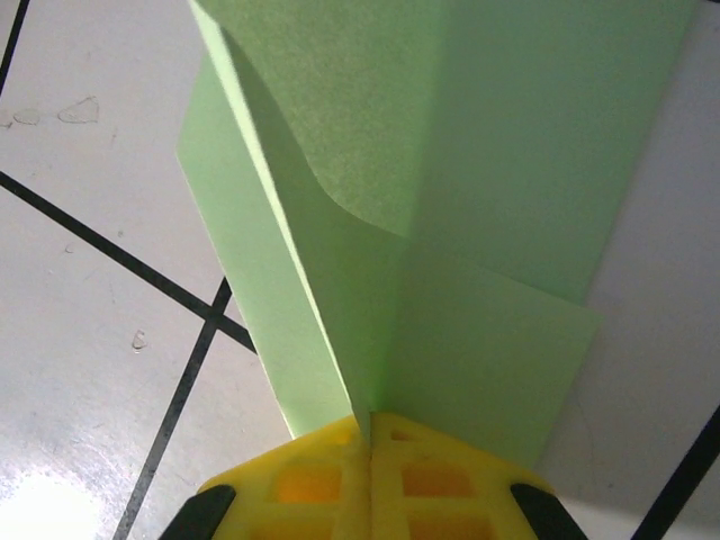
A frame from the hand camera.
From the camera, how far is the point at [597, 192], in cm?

8.1 centimetres from the camera.

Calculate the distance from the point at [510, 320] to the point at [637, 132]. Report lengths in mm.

Straight line: 41 millimetres.

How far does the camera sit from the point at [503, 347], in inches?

Maybe 3.4 inches.

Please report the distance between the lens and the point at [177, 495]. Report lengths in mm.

That's 115 millimetres.

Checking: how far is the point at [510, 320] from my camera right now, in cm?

About 8.6 centimetres.

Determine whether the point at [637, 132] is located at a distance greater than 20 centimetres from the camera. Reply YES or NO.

NO.

